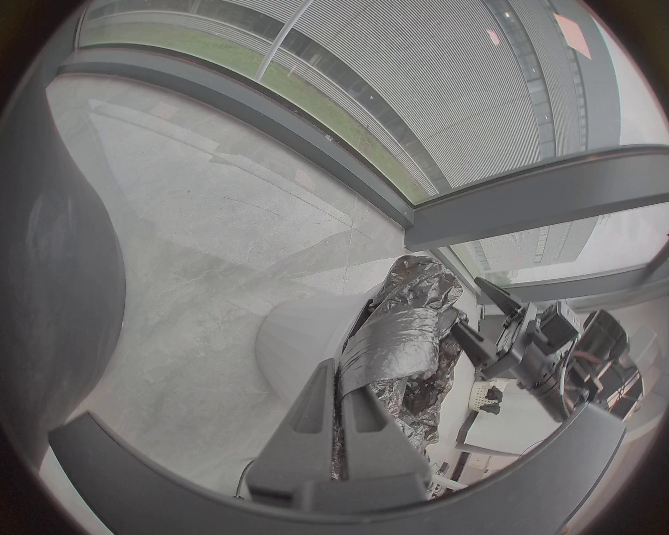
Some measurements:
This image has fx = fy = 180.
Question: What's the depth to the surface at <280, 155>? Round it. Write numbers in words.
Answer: Thirty-four centimetres.

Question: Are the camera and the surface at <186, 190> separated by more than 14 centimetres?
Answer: Yes.

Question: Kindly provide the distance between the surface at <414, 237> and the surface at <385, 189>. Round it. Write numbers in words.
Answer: Nineteen centimetres.

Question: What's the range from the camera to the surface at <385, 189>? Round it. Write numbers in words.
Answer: Forty-nine centimetres.

